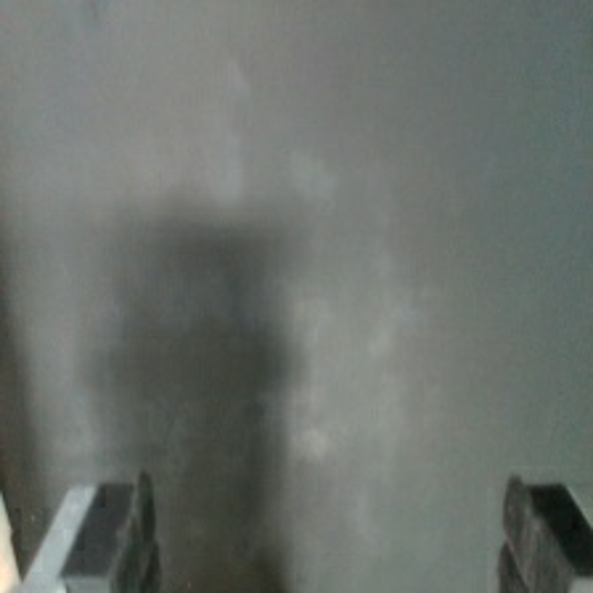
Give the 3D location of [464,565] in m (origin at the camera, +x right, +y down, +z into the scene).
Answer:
(0.083, 0.078, 0.213)

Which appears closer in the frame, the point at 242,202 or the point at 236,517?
the point at 242,202

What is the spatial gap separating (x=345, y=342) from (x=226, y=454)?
0.056 meters

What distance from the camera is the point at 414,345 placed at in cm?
17.2

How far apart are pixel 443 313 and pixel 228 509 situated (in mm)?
102

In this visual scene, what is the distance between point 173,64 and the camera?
131mm

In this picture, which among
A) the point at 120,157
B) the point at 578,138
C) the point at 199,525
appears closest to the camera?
the point at 120,157

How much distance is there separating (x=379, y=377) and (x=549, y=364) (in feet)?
0.251

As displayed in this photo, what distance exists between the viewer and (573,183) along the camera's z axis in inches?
6.35

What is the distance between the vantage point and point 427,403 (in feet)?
0.595

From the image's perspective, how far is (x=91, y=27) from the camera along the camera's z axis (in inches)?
4.91

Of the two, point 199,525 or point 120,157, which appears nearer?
point 120,157

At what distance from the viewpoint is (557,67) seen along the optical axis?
0.484 ft

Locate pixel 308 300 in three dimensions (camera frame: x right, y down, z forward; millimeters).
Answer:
(3, 2, 160)

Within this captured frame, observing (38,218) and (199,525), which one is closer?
(38,218)

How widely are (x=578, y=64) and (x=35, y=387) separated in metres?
0.207

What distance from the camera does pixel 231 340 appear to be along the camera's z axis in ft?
0.524

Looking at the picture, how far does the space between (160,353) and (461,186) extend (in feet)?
0.386

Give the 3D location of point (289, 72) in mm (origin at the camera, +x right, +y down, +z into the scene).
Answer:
(-4, -40, 136)

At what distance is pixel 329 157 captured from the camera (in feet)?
0.477

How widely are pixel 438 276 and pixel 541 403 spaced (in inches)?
2.68

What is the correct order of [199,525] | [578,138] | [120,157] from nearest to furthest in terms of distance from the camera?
[120,157] < [578,138] < [199,525]

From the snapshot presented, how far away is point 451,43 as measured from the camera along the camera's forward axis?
0.460ft
